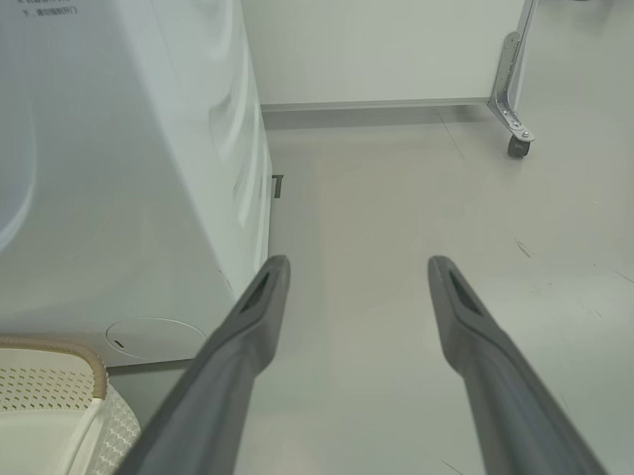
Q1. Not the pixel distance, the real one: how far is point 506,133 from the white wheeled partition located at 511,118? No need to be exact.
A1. 0.08 m

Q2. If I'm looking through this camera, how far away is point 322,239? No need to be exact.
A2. 0.69 m

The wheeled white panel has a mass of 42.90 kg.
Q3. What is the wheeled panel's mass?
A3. 42.90 kg

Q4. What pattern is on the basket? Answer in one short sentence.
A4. The basket has rows of small holes.

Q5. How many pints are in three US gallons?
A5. 24 pints

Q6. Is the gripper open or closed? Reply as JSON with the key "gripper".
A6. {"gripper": "open"}

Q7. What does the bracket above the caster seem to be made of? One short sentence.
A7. It seems to be made of metal.

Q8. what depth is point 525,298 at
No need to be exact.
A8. 0.54 m

